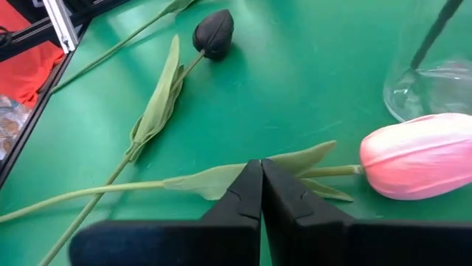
distance, fingertips to the pink tulip located at x=420, y=156: 6 centimetres
lateral move to align with the black bud located at x=214, y=33: 3 centimetres to the left
remaining stroke from the gripper tips to the black bud located at x=214, y=33: 13 centimetres
